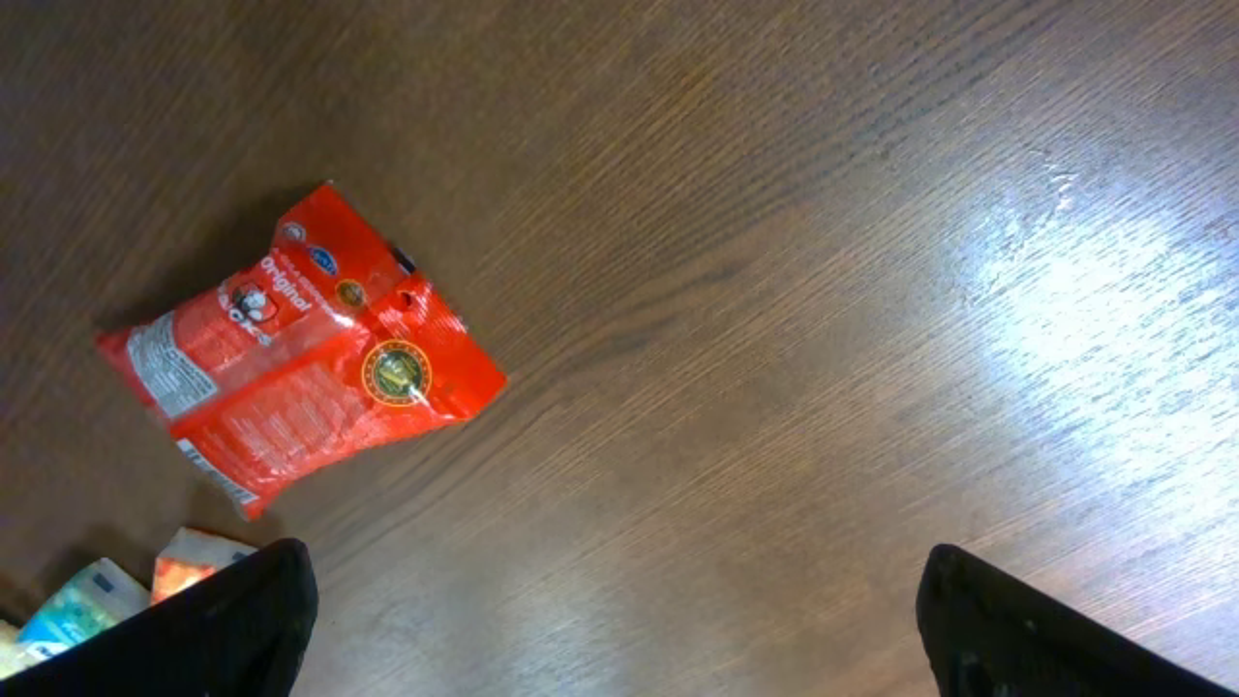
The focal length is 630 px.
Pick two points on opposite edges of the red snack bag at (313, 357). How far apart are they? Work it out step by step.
Actual size: about 13.7 cm
Edge pixels: (183, 448), (427, 280)
Apparent size = sqrt((427 - 183)^2 + (448 - 280)^2) = 296 px
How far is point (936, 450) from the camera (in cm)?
28.4
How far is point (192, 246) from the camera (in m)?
0.280
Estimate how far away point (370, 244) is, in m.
0.262
